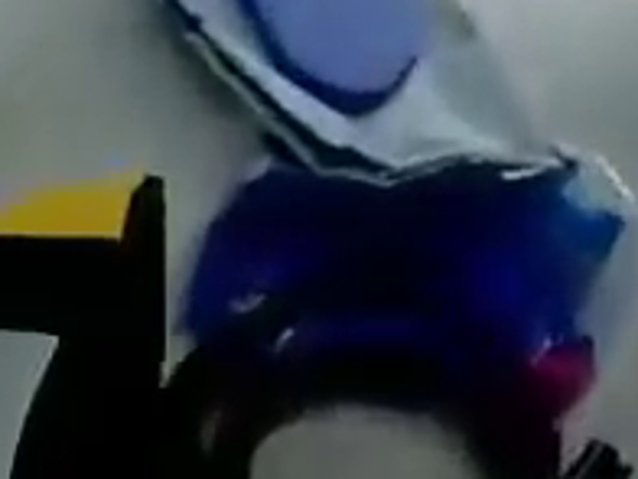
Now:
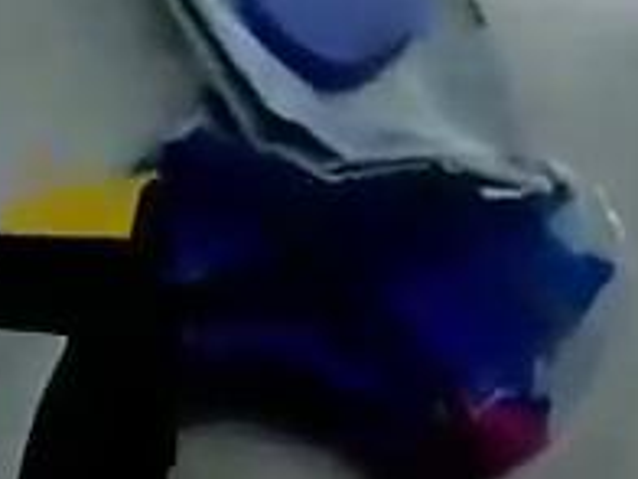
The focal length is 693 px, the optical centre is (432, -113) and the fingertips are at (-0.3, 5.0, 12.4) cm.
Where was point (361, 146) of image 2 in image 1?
[401, 156]
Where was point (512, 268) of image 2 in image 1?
[537, 234]
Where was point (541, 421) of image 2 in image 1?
[589, 358]
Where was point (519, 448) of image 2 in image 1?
[574, 384]
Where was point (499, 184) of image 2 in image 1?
[516, 167]
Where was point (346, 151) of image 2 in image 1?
[393, 162]
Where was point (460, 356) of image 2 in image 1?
[507, 315]
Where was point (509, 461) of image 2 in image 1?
[570, 396]
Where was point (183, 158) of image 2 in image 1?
[254, 193]
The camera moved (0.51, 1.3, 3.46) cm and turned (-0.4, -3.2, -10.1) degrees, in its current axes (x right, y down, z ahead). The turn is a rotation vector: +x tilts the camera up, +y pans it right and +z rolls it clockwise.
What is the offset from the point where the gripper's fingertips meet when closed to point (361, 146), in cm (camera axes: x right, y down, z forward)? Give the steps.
Match in image 1: (401, 156)
Lens distortion: significant, but it mostly cancels in the depth
With the camera's turn undone = (401, 156) rotated by (0.4, 3.2, 10.1) degrees = (394, 144)
Disparity in x = 394 − 361 = 33 px
Pixels from centre = 394 − 432 = -38 px
Depth = (focal length × move right − pixels from centre × move ahead) / disparity = (693 × 0.51 − (-38) × 3.46) / 33 = (353.43 − (-131.48)) / 33 = 484.91 / 33 = 14.7 cm
Right of the camera ≈ -1.6 cm
Down from the camera ≈ 5.8 cm
From the fingertips = (right, down, depth) − fingertips = (-1.6, 5.8, 14.7) − (-0.3, 5.0, 12.4) = (-1.3, 0.8, 2.3) cm
Would the fingertips close on that exact spot? no
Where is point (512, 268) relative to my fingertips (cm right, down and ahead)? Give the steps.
Match in image 1: (537, 234)
Lens distortion: significant, but it mostly cancels in the depth
With the camera's turn undone = (537, 234) rotated by (0.4, 3.2, 10.1) degrees = (514, 247)
Disparity in y = 247 − 268 = -21 px
Pixels from centre = 247 − (-113) = 360 px
Depth = (focal length × move down − pixels from centre × move ahead) / disparity = (693 × 1.3 − 360 × 3.46) / (-21) = (900.9 − 1245.6) / (-21) = -344.7 / (-21) = 16.4 cm
Right of the camera ≈ 2.2 cm
Down from the camera ≈ 10.2 cm
From the fingertips = (right, down, depth) − fingertips = (2.2, 10.2, 16.4) − (-0.3, 5.0, 12.4) = (2.5, 5.2, 4.0) cm
Would the fingertips close on that exact spot? no
